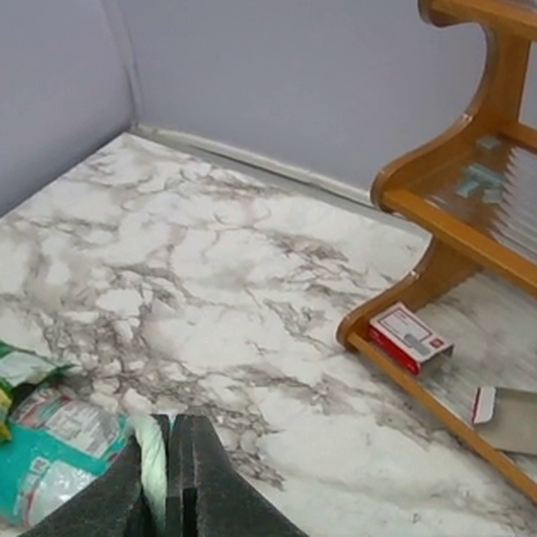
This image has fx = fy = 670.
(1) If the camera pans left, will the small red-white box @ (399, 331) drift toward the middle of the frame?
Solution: no
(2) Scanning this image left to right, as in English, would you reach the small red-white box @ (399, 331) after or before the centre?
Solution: after
